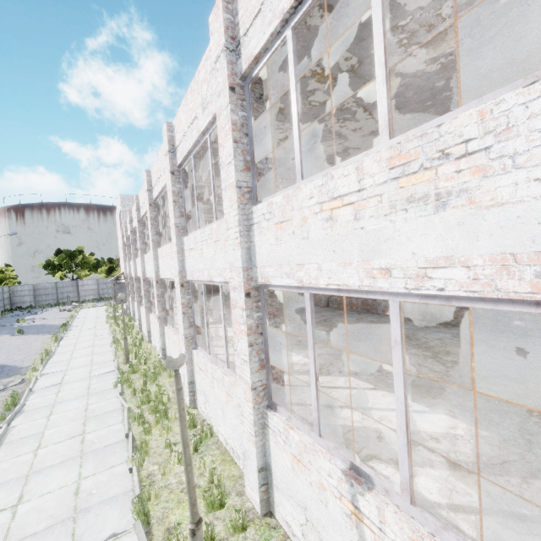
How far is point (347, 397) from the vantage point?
6.25m

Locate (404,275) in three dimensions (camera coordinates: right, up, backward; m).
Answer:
(1.17, -0.04, -2.37)

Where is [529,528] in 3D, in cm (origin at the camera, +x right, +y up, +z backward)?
(296, -295, -309)

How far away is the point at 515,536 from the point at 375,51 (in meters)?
5.36

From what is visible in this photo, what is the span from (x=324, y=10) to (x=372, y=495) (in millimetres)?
6109

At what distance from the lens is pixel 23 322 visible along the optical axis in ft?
92.3

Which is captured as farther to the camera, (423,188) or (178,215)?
(178,215)

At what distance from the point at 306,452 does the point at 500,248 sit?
3.53 metres

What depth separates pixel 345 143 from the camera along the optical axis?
27.1 feet

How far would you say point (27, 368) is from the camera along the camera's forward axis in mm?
13688

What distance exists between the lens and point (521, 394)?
231 inches

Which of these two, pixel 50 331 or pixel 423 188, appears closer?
pixel 423 188

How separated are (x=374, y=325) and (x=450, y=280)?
36.5ft

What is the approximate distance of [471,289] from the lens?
1951 millimetres

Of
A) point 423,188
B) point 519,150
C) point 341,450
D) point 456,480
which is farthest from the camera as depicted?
point 456,480

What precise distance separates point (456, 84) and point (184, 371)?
10318 mm

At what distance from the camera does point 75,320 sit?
27141mm

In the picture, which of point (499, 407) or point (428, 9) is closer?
point (428, 9)

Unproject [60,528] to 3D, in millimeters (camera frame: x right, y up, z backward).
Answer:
(-3737, -4594, -4812)

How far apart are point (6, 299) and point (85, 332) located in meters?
31.3

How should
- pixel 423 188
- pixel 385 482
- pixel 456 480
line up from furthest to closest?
pixel 456 480, pixel 385 482, pixel 423 188

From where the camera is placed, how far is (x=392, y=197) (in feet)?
7.90

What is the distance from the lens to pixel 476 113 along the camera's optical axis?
6.05 ft
